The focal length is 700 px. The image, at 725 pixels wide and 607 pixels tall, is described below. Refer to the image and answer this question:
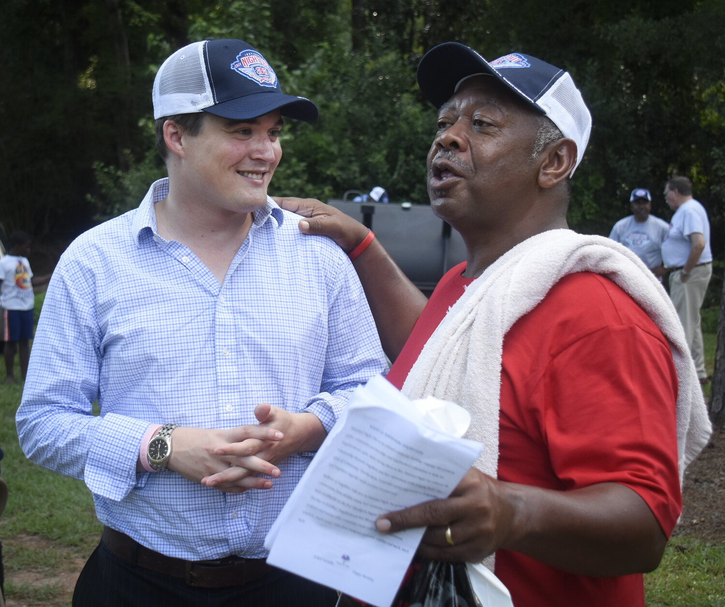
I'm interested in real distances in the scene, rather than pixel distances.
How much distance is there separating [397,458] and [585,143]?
43.7 inches

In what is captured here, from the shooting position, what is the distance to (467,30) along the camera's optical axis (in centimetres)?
1636

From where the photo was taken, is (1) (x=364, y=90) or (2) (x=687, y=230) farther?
(1) (x=364, y=90)

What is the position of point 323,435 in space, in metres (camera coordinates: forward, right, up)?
(1.97, -0.11, -0.37)

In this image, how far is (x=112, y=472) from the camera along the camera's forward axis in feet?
6.04

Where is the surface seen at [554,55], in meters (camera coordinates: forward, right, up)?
(13.94, 3.80, 4.91)

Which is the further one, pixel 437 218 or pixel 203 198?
pixel 437 218

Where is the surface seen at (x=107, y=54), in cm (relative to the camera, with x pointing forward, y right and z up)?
(1975, -716, 699)

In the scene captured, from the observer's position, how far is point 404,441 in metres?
1.11

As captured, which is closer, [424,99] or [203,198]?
[203,198]

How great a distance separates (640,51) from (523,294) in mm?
12948

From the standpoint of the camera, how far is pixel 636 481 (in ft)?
4.09

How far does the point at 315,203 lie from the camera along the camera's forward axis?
238cm

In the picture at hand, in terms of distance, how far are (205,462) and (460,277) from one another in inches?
33.9

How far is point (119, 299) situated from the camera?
1946mm

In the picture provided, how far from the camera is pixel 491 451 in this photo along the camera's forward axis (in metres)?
1.41

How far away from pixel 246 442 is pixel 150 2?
783 inches

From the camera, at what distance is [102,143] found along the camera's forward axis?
70.5 ft

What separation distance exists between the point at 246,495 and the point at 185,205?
0.86 metres

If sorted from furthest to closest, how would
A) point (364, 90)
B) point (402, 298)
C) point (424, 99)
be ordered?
1. point (424, 99)
2. point (364, 90)
3. point (402, 298)

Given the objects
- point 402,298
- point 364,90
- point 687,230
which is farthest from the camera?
point 364,90

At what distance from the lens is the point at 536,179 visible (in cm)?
177

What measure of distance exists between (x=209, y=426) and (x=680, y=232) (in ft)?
24.6
